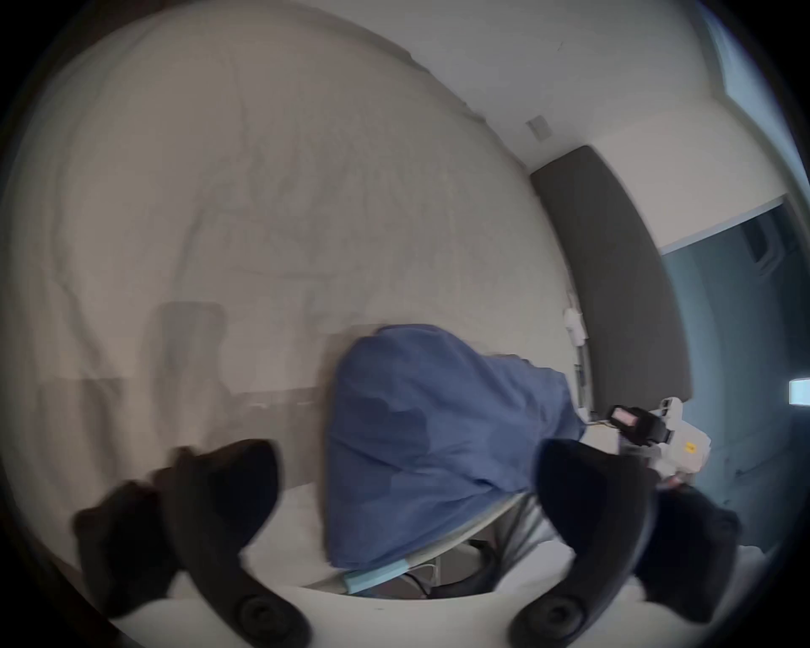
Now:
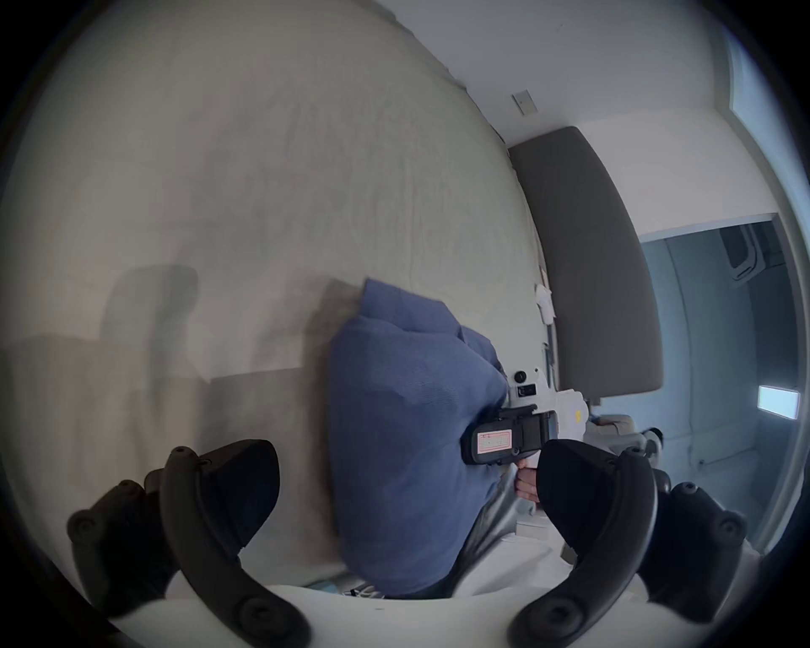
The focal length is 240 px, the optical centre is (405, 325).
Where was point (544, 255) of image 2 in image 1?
[572, 278]
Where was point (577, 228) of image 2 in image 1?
[601, 248]
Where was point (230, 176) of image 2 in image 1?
[335, 241]
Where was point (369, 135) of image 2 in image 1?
[420, 196]
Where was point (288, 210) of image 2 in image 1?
[378, 267]
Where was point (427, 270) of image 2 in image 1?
[473, 306]
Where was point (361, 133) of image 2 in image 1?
[414, 195]
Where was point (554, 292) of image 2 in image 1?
[586, 314]
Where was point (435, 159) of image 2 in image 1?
[470, 207]
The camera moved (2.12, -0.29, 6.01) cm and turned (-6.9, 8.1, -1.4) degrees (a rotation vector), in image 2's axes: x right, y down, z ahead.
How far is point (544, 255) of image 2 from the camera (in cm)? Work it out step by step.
In image 1: (572, 278)
Lens distortion: too large to triangulate
Estimated depth ≈ 100.8 cm
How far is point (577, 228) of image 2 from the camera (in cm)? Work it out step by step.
In image 1: (601, 248)
Lens distortion: too large to triangulate
Estimated depth ≈ 89.3 cm
